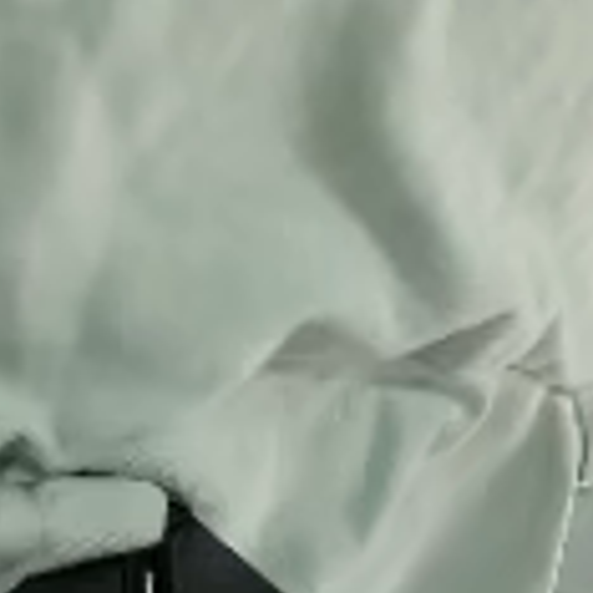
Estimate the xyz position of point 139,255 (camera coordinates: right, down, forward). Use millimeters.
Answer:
(-18, -5, 141)

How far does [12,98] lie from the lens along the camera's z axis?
116 mm

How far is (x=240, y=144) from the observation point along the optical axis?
0.149 m

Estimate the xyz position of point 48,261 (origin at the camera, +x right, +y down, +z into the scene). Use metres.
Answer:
(-0.026, -0.004, 0.129)

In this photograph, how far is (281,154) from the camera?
0.155 meters

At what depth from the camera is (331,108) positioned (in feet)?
0.513

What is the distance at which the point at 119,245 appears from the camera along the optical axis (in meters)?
0.138

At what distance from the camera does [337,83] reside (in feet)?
0.506

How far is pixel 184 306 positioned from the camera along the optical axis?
146mm

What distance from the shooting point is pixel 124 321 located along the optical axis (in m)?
0.141

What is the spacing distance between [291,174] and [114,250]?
3.1 centimetres

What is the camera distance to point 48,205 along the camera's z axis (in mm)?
125

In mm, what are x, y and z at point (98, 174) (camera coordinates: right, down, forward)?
(-21, -13, 130)
